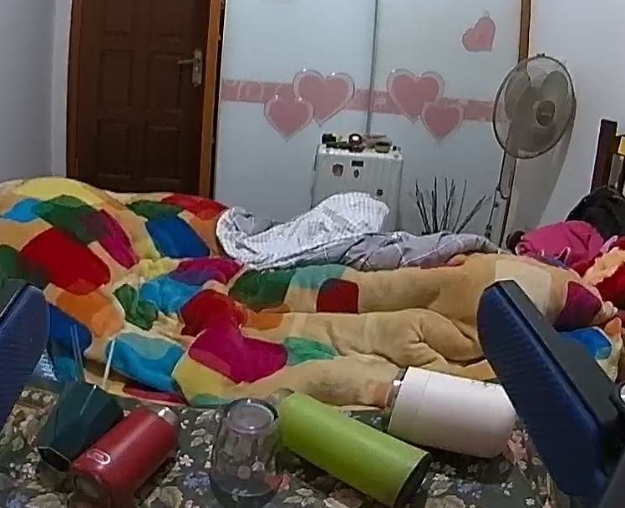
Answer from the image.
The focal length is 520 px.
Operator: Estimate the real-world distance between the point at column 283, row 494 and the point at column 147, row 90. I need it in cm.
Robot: 271.6 cm
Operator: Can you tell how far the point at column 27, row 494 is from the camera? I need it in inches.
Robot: 16.2 in
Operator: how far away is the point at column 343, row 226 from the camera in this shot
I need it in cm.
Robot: 123.6 cm
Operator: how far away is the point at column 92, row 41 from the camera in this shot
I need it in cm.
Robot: 261.1 cm
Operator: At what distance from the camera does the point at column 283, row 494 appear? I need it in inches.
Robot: 18.9 in
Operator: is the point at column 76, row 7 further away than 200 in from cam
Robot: Nope
